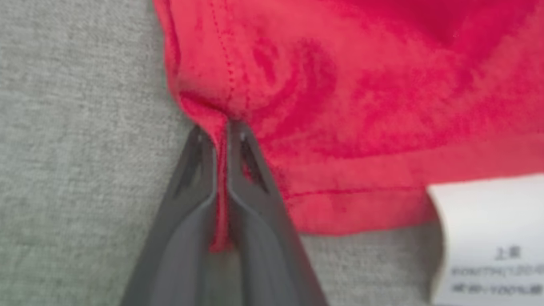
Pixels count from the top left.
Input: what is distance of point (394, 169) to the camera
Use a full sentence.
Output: Point (394, 169) appears at a camera distance of 10.1 centimetres.
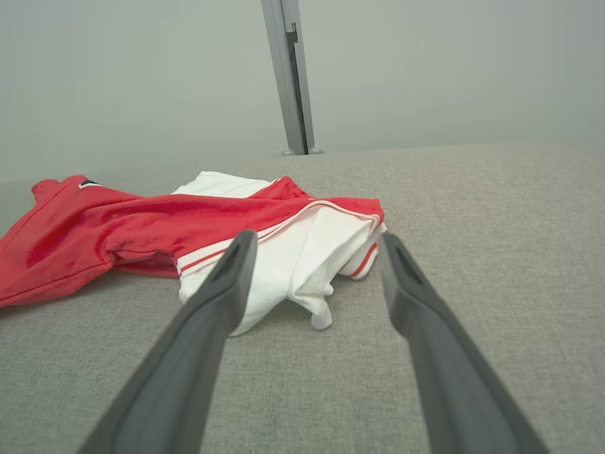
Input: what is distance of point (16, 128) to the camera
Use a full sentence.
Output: Point (16, 128) appears at a camera distance of 81.3 centimetres.
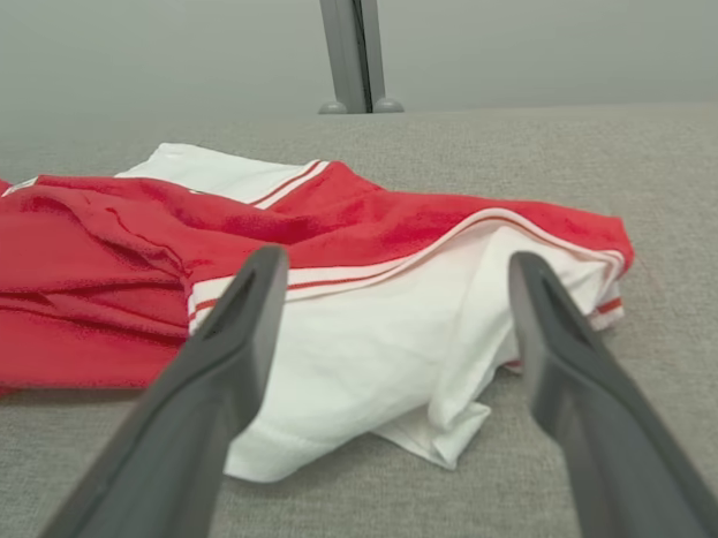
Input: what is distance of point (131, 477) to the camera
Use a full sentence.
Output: Point (131, 477) appears at a camera distance of 6.7 centimetres.
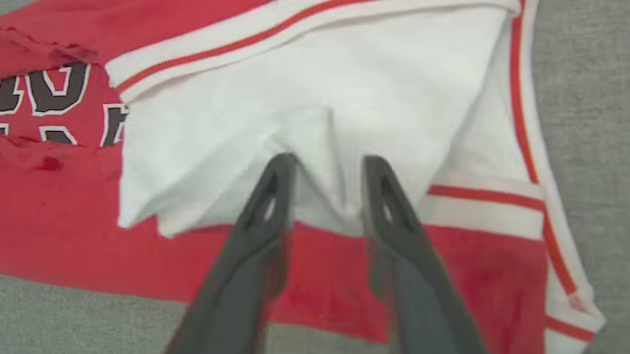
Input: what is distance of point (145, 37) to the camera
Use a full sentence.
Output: Point (145, 37) appears at a camera distance of 17.8 centimetres.
